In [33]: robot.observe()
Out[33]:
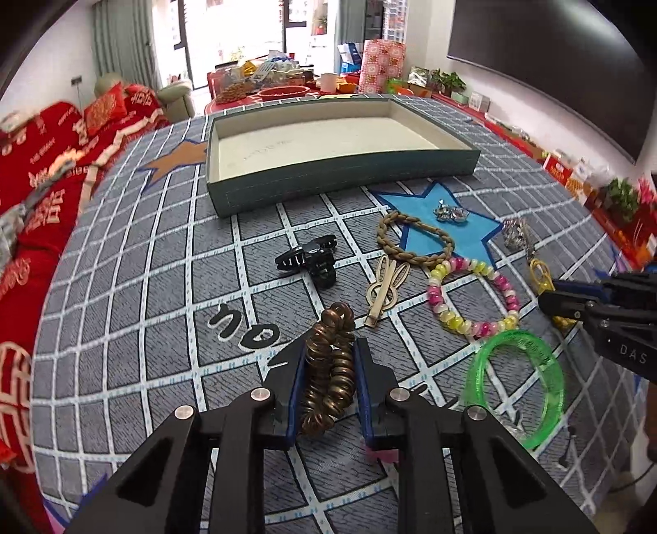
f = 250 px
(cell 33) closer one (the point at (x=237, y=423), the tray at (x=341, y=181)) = point at (x=237, y=423)
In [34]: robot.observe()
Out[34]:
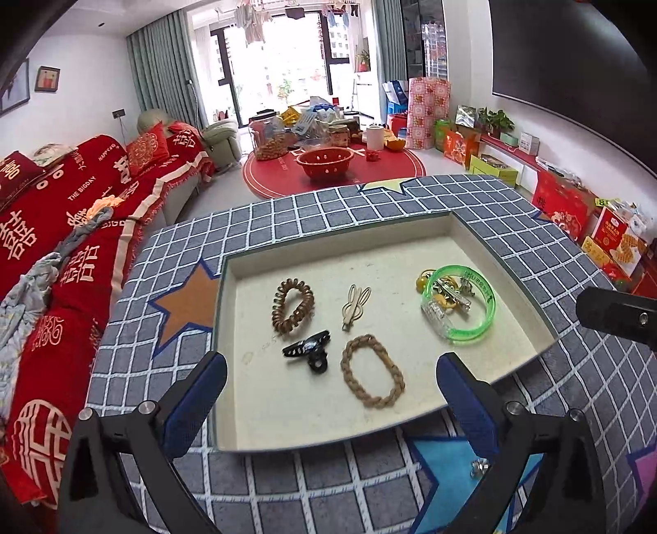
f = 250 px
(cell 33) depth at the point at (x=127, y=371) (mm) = 114
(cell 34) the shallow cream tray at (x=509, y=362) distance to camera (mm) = 182
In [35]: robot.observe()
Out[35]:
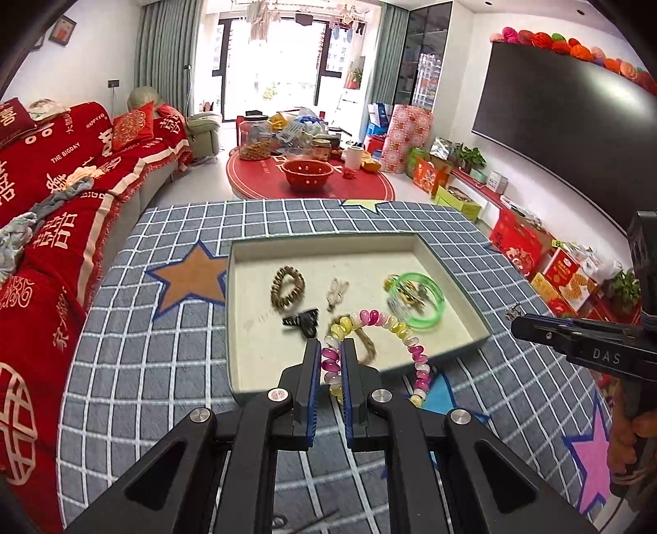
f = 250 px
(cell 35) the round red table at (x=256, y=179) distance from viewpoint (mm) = 867
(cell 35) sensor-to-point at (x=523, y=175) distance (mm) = 1529
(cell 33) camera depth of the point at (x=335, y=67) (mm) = 2480
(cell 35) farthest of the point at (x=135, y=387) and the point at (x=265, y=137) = point at (x=265, y=137)
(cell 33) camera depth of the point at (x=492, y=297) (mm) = 154
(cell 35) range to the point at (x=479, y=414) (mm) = 214
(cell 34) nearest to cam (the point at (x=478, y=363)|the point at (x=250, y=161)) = point at (x=478, y=363)
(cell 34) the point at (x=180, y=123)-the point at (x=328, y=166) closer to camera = point at (x=328, y=166)
